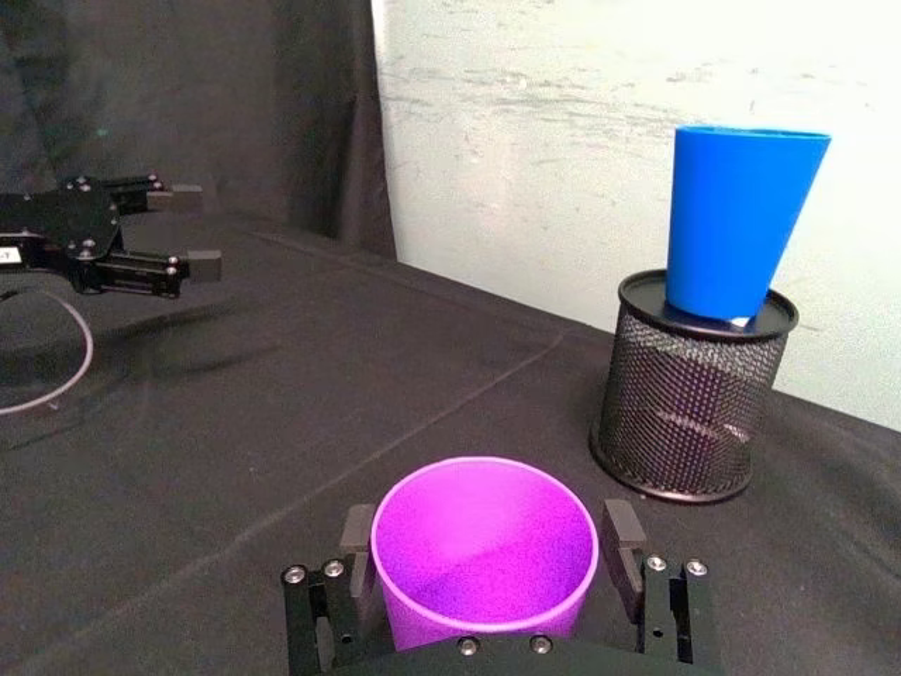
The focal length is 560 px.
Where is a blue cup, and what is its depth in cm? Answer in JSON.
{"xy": [742, 182], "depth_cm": 22.7}
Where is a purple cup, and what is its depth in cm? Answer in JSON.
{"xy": [486, 545], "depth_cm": 17.0}
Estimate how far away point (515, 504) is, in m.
0.164
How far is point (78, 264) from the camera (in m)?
0.297
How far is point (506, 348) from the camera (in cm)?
44.0
